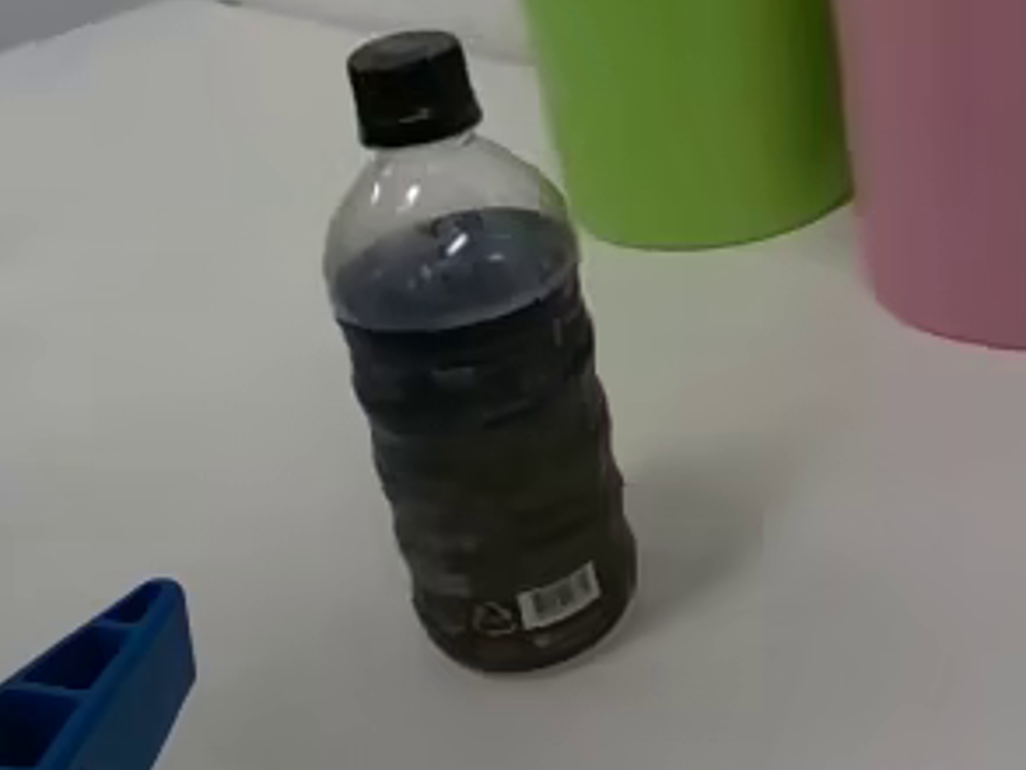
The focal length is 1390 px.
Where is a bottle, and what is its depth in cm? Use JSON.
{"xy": [488, 365], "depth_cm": 35.8}
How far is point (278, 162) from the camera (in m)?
0.799
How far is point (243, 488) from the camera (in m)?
0.506
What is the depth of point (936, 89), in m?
0.496
